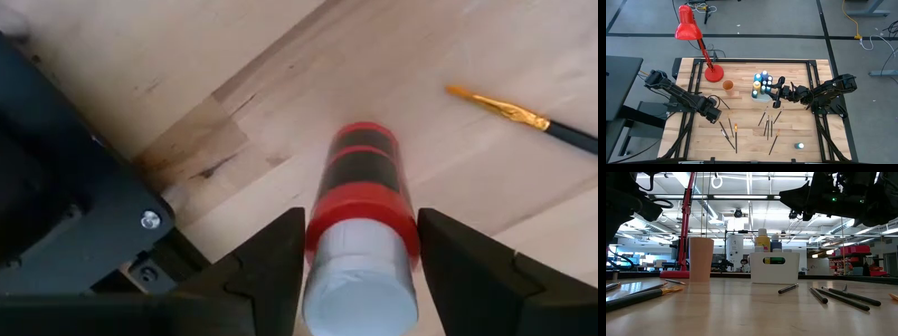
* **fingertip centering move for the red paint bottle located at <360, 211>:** 0.2 cm to the left, then 1.2 cm up
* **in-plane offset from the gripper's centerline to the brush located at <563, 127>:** 8.9 cm to the right, then 1.7 cm up
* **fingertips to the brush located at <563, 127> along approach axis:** 5.4 cm
